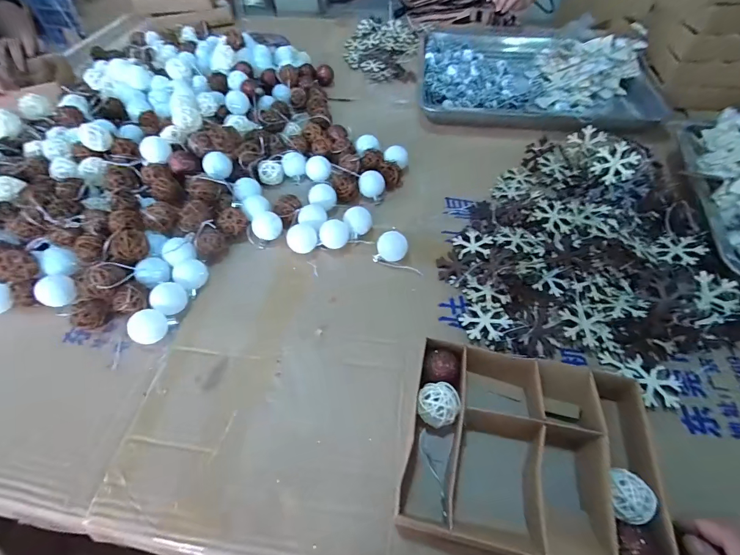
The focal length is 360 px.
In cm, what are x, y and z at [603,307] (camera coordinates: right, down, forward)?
(27.2, 3.5, 42.5)

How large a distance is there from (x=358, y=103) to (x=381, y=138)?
131 millimetres

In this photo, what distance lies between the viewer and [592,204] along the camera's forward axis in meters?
0.495

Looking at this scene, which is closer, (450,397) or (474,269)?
(450,397)

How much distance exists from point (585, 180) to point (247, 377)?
52.7 centimetres

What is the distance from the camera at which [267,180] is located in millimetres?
562

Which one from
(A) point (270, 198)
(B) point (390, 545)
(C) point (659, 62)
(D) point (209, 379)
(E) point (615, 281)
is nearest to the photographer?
(B) point (390, 545)

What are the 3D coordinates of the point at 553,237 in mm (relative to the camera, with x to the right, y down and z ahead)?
(237, -52, 469)

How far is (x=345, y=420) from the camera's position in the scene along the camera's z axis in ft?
1.171

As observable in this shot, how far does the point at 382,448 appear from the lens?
0.344 metres

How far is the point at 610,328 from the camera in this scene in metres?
0.411

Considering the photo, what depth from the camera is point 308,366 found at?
397 millimetres

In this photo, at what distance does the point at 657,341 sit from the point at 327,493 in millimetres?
393

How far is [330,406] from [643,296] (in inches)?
14.90

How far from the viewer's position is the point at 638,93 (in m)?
0.688

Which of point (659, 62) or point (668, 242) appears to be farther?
point (659, 62)

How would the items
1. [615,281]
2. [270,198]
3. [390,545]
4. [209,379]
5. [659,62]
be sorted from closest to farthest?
[390,545] < [209,379] < [615,281] < [270,198] < [659,62]

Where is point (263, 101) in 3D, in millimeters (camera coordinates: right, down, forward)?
(-197, -325, 672)

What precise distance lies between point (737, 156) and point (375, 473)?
23.94 inches

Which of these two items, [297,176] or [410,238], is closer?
[410,238]

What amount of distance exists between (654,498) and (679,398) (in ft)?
0.429

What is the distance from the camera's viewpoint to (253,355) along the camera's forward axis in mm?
407

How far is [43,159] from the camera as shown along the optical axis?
0.527 metres
